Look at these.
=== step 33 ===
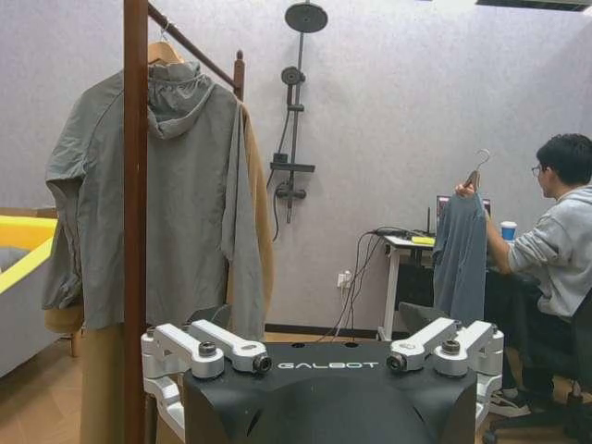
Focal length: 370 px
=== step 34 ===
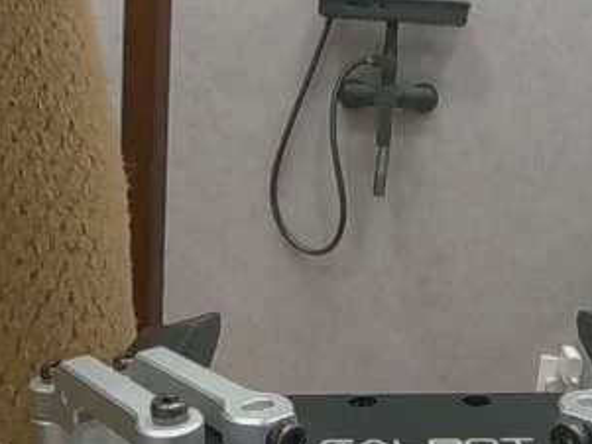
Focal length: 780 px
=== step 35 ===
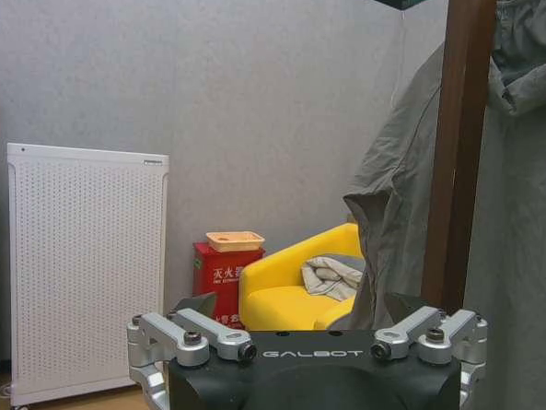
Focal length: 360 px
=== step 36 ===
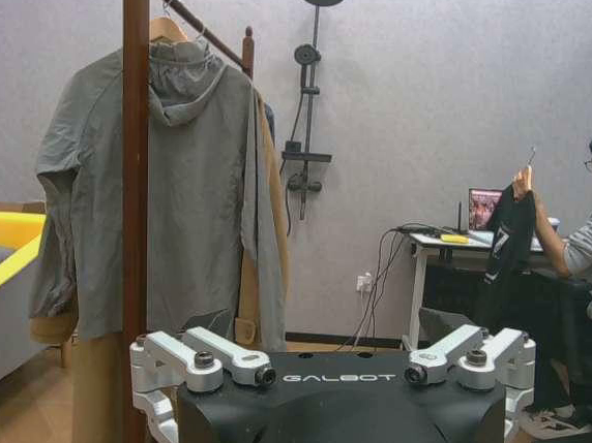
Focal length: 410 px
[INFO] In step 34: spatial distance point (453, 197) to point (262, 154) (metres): 0.39
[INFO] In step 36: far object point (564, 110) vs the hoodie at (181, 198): point (564, 110)
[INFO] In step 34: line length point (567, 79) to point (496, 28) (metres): 0.17
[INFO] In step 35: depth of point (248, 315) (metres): 1.79
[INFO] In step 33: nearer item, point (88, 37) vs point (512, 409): point (512, 409)
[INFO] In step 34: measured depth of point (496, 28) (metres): 1.46
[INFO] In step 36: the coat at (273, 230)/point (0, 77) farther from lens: point (0, 77)
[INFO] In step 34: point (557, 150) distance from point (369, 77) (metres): 0.40
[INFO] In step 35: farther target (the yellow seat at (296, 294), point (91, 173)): yellow seat at (296, 294)
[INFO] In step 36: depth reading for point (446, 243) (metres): 1.86
